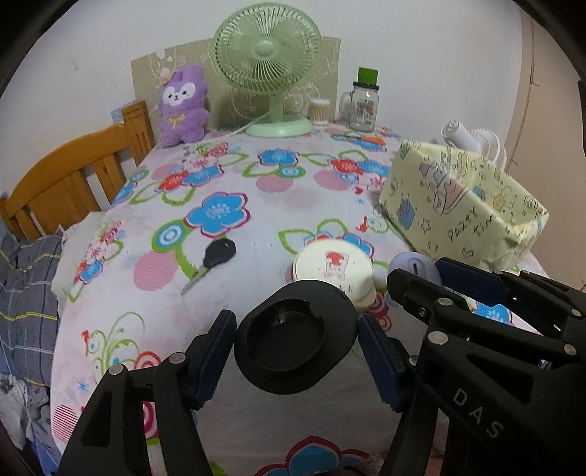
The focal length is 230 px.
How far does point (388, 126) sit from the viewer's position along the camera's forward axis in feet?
2.148

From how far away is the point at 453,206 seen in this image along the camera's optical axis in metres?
0.153

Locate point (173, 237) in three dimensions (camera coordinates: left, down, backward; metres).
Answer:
(0.142, -0.022, -0.235)

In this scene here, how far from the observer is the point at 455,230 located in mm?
157

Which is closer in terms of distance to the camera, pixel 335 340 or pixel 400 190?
pixel 335 340

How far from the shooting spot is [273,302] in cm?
11.5

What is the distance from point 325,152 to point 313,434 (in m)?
0.429

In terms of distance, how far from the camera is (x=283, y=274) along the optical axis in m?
0.203

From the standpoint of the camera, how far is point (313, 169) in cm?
34.5

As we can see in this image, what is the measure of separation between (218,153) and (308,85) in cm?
36.6

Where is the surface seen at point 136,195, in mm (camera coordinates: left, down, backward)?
(272, -104, -306)

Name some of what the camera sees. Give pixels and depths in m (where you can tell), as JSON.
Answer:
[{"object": "table", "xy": [256, 421], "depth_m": 0.119}, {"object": "green fan", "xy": [267, 51]}]

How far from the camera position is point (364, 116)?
19.12 inches

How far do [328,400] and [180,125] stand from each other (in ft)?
1.931

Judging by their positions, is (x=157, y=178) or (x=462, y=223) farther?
(x=157, y=178)

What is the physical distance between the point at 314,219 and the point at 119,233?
0.266 meters

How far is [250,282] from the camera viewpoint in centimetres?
19.7

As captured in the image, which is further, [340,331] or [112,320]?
[112,320]
